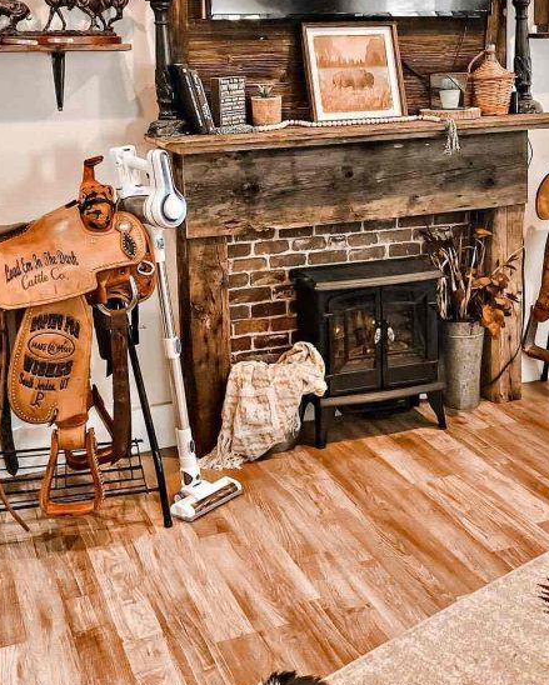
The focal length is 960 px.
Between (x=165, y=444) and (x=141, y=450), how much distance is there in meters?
0.08

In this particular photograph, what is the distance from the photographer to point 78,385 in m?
2.53

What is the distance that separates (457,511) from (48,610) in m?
1.09

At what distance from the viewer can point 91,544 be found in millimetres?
2631

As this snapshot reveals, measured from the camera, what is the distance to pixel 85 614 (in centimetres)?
233

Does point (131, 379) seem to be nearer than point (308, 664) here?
No

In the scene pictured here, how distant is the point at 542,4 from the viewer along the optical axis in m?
3.26

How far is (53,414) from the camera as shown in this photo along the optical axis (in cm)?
253

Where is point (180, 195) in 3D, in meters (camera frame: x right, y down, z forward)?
(-0.27, -0.42, 2.71)

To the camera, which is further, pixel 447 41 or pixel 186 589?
pixel 447 41

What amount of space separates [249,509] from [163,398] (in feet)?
1.94

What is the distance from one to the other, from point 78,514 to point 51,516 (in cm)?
11

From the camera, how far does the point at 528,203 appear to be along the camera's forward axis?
3487 mm

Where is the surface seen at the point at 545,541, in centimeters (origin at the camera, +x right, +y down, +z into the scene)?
(69, 51, 250)

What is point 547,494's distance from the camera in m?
2.75

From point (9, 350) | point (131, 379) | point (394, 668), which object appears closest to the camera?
point (394, 668)

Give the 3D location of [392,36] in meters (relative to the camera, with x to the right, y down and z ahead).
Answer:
(0.39, -1.02, 3.10)

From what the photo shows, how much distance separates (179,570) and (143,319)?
92 cm

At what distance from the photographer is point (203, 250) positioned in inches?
116

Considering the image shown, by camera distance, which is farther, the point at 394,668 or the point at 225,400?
the point at 225,400

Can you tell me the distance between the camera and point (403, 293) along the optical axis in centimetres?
313

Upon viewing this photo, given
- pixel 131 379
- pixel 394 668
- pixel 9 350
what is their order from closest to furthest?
pixel 394 668 < pixel 9 350 < pixel 131 379

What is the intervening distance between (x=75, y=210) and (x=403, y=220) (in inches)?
50.3
